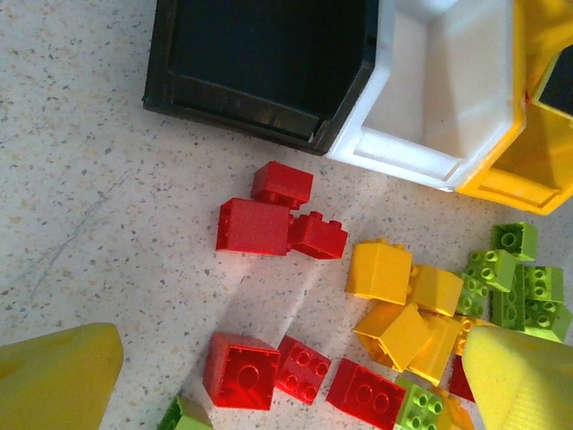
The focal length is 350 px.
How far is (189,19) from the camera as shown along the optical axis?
24.0 cm

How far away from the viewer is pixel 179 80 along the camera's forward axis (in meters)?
0.19

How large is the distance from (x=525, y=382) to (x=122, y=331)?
20.1cm

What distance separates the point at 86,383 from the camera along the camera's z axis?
0.08 meters

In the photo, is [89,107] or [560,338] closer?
[89,107]

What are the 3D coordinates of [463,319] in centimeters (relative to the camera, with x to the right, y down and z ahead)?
(14.8, 8.8, 28.9)

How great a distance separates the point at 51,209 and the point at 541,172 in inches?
15.91

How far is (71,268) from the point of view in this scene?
19.8 centimetres

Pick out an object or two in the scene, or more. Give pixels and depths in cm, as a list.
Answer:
- black container (260, 98): 20.9 cm
- white container (448, 90): 29.7 cm

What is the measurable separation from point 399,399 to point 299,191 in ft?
0.54

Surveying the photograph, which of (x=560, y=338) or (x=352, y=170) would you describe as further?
(x=560, y=338)

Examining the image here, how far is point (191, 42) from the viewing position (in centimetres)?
23.9

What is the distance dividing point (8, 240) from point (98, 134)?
0.08 metres

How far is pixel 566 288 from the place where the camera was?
37.5 centimetres

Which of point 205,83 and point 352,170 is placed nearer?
point 205,83

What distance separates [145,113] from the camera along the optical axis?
0.735 ft

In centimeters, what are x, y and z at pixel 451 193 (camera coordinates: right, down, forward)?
(15.4, -1.9, 32.4)

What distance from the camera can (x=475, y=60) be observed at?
27.6cm
